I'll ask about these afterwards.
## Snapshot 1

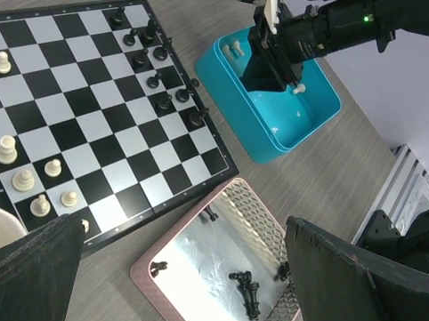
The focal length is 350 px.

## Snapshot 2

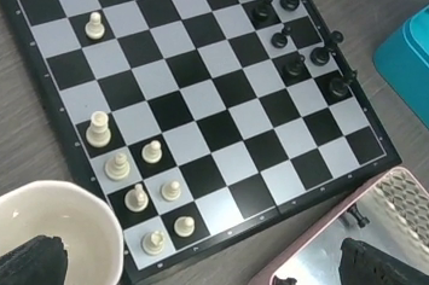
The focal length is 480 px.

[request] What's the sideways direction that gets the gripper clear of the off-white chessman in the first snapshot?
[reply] Right.
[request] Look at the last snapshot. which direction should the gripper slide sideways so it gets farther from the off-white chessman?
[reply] Right.
